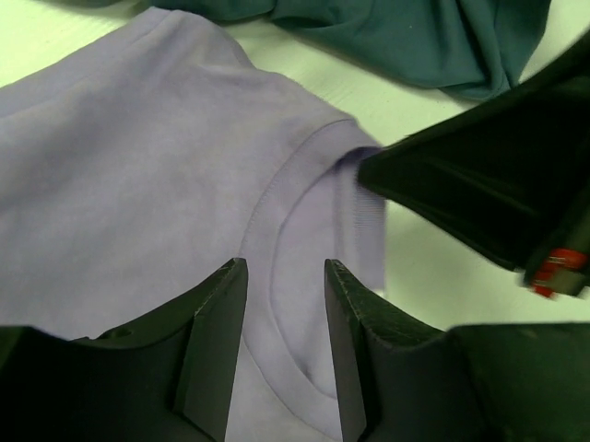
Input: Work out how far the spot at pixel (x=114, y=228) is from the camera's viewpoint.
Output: 21.1 cm.
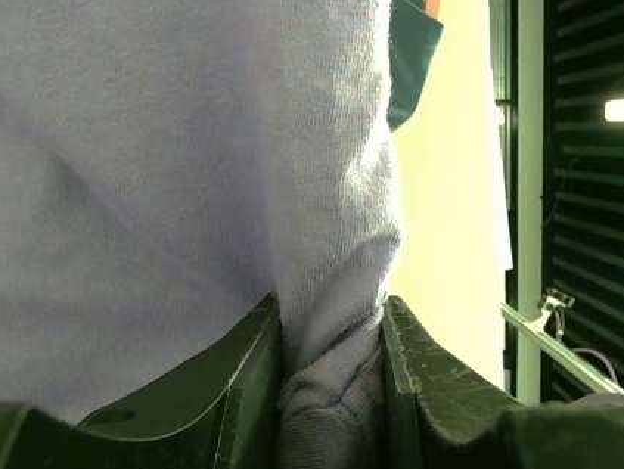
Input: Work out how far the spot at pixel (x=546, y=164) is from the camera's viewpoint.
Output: 404.7 cm.
